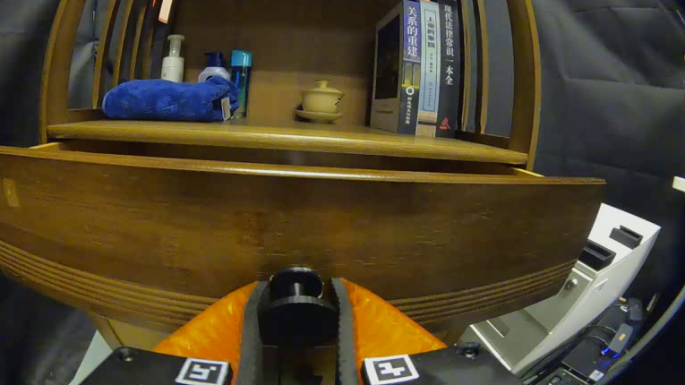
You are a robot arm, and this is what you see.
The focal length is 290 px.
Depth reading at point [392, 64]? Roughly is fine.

47 centimetres

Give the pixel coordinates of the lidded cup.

[321, 99]

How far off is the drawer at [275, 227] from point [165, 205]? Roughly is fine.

6 centimetres

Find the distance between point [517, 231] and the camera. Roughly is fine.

17 centimetres

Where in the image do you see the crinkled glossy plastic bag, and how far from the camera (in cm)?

not in the image

